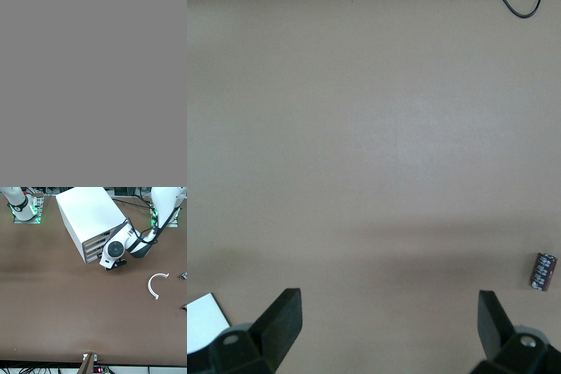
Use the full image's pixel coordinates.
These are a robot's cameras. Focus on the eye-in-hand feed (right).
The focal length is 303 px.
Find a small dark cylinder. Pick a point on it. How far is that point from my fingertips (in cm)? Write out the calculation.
Where the fingertips would meet: at (392, 298), depth ~ 16.4 cm
Small dark cylinder: at (543, 271), depth ~ 52.4 cm
Ahead = object depth - fingertip depth = 52.4 - 16.4 = 36.0 cm
Right of the fingertips ~ 24.0 cm
Down from the fingertips ~ 8.6 cm
Straight-line distance = sqrt(ahead**2 + right**2 + down**2) = sqrt(36.0**2 + 24.0**2 + 8.6**2) = 44.1 cm
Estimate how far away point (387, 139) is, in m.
0.55
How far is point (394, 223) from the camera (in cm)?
56.2
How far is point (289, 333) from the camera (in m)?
0.14
